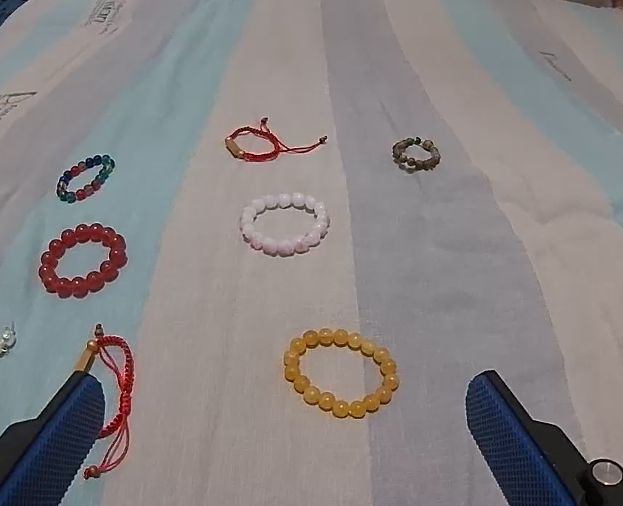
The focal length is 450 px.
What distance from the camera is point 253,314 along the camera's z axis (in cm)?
30.0

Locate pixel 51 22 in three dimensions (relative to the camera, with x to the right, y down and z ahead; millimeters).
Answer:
(-654, -588, 884)

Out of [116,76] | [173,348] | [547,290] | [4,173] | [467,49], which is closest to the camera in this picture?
[173,348]

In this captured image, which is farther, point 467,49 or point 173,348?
point 467,49

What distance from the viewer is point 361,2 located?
904 mm

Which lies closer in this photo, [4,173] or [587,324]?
[587,324]

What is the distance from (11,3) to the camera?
3.120 feet

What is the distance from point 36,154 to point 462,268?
1.544ft

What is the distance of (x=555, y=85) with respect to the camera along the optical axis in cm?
67.2

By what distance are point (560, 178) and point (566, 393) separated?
272mm

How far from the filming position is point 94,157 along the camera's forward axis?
1.395 ft

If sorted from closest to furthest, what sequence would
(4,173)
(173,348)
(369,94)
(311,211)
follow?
(173,348) < (311,211) < (4,173) < (369,94)

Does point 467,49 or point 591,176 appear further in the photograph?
point 467,49

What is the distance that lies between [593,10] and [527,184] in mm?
1090

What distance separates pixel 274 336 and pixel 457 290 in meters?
0.139

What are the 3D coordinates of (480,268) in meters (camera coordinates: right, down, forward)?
(0.134, 0.012, 0.337)

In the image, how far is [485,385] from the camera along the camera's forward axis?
0.332 feet

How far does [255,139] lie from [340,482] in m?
0.354

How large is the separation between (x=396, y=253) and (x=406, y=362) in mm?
98

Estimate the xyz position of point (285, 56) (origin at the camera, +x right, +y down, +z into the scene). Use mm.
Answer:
(-39, -317, 672)

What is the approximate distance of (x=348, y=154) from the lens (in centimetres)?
44.5

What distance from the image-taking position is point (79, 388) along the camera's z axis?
93mm

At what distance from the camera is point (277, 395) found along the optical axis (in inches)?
10.21
